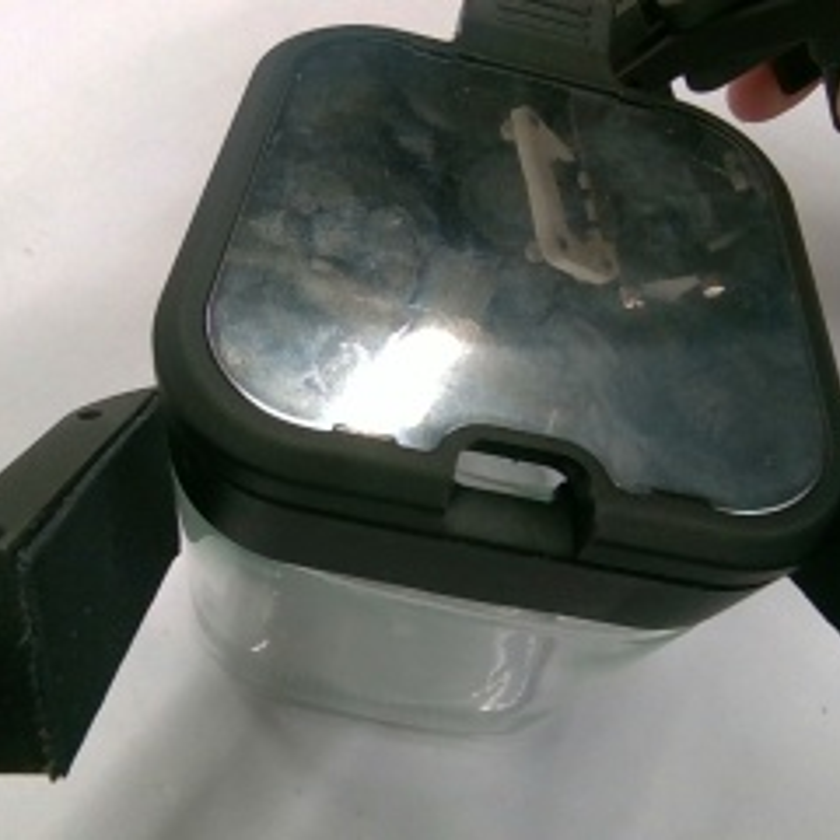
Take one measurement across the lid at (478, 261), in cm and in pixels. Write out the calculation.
True size: about 6.5 cm
Opposite edges: (238, 214), (808, 327)
Size in the image = sqrt((808 - 238)^2 + (327 - 214)^2) = 581 px
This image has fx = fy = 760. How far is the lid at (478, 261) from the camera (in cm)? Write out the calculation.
Distance = focal length * true size / size in the image = 760 * 6.5 / 581 = 8.5 cm
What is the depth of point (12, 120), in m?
0.210
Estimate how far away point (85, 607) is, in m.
0.075
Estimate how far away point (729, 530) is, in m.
0.077
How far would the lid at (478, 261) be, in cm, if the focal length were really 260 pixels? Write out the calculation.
Distance = focal length * true size / size in the image = 260 * 6.5 / 581 = 2.9 cm
